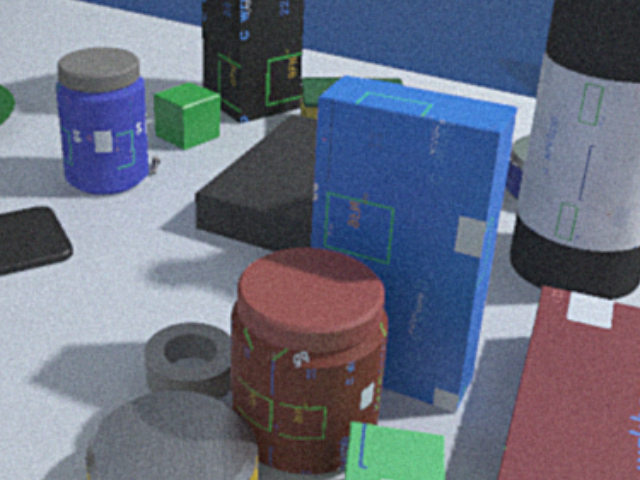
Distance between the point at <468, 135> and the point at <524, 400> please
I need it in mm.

The point at <468, 135> and the point at <524, 400> sit about 142 millimeters from each other.

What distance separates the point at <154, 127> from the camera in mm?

The point at <154, 127> is at a depth of 837 millimeters.

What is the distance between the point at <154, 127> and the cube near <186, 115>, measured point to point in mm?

The direct distance between the point at <154, 127> and the cube near <186, 115> works out to 69 millimeters.

